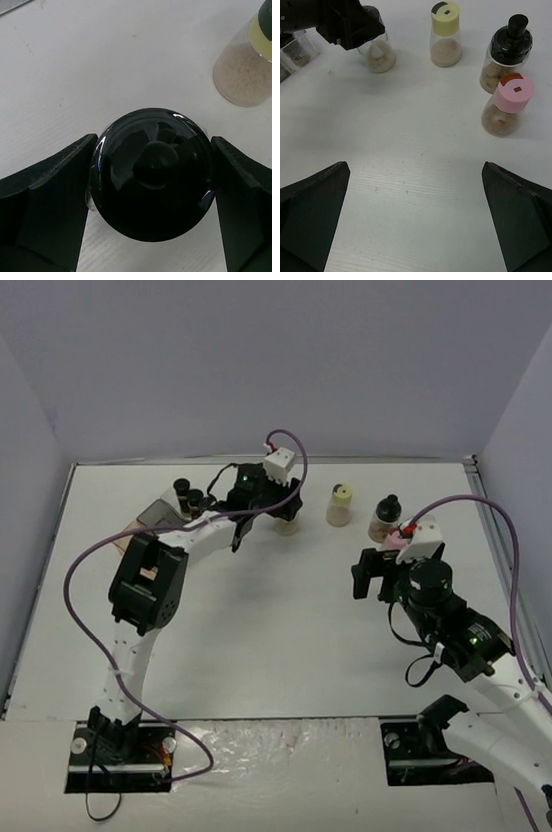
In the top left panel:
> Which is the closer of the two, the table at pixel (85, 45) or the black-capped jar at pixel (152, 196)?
black-capped jar
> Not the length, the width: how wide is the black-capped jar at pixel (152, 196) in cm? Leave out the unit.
5.7
